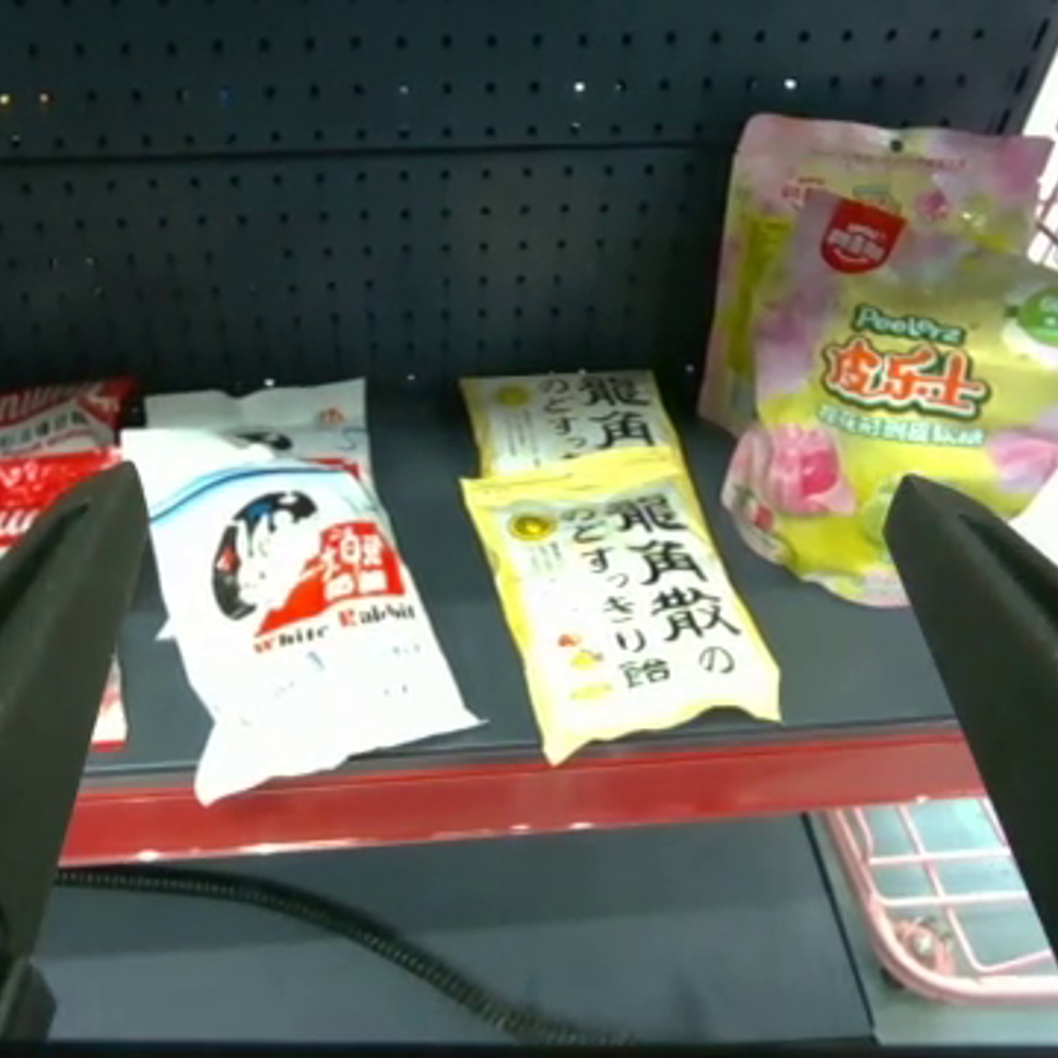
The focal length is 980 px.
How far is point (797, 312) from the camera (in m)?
0.485
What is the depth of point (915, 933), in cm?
78.7
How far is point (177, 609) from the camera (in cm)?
48.2
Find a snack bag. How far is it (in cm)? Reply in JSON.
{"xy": [624, 612], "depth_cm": 50.0}
